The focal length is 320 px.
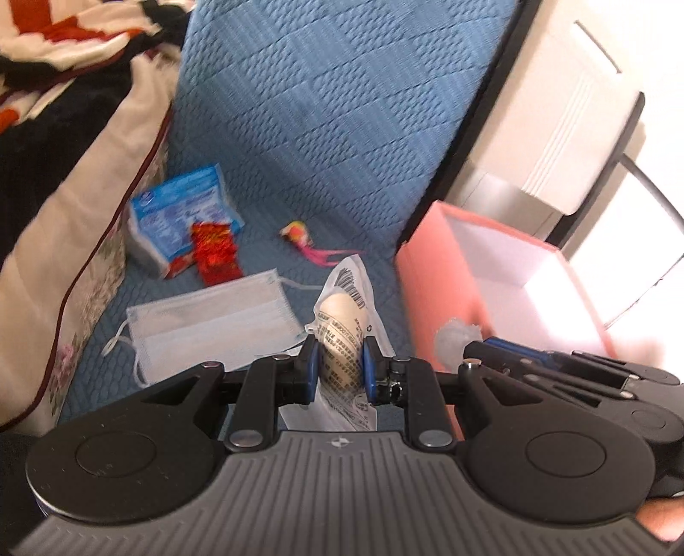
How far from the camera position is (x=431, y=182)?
1.396ft

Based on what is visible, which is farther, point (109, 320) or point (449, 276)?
point (449, 276)

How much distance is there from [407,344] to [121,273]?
35.1cm

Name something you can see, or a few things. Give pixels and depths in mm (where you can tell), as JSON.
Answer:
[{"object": "clear printed wrapper", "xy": [342, 329]}, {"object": "small pink toy", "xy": [301, 239], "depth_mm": 428}, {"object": "blue packet", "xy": [179, 218], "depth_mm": 356}, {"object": "red packet", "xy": [215, 254], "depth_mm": 362}, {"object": "blue quilted bed", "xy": [308, 128], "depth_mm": 366}, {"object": "pink box", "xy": [432, 291], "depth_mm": 391}]

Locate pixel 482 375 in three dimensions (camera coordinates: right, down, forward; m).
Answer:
(0.043, 0.032, 0.089)

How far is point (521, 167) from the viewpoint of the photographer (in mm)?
418

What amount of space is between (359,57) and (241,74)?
0.452 ft

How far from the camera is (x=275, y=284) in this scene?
0.36m

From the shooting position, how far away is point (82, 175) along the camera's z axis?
19.7cm

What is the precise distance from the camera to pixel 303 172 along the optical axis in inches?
16.13

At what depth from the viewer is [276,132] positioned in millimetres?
366

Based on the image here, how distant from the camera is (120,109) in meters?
0.24

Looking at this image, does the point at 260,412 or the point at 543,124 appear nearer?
the point at 260,412

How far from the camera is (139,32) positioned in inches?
11.29

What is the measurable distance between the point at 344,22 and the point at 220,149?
0.720 ft

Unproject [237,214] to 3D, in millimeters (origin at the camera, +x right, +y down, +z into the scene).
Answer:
(-144, -76, 419)

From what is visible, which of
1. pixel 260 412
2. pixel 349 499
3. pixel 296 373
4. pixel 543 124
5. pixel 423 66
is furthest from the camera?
pixel 543 124

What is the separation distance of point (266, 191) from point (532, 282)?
0.52 metres
